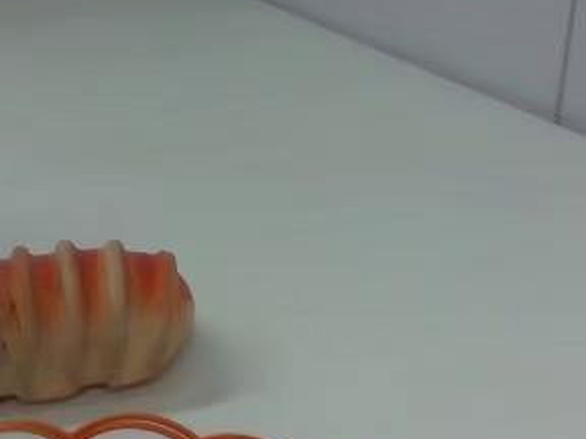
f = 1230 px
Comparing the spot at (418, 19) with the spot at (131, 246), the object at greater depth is the spot at (418, 19).
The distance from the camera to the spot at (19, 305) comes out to 393 millimeters.
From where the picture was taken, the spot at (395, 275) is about 489 millimeters away.
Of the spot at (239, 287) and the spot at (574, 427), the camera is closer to the spot at (574, 427).
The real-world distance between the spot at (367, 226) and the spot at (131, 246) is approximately 101 millimeters.
